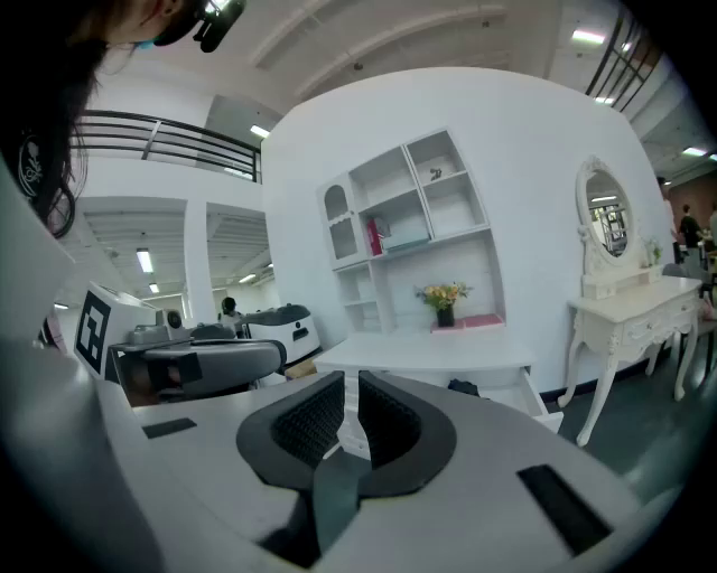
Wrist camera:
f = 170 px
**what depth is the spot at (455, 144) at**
The spot at (455, 144) sits about 693mm away.

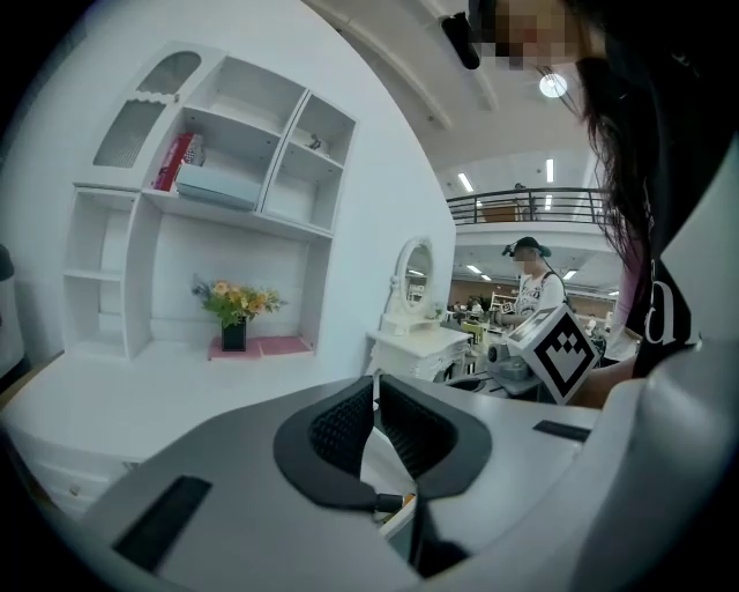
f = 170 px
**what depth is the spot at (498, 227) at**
The spot at (498, 227) sits about 3176mm away.

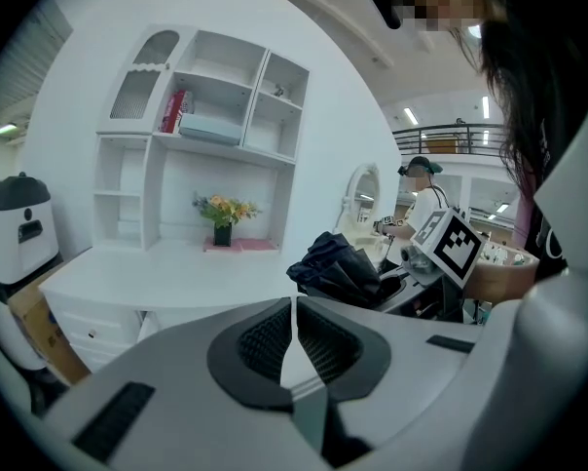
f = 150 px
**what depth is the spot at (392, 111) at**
The spot at (392, 111) sits about 3692mm away.

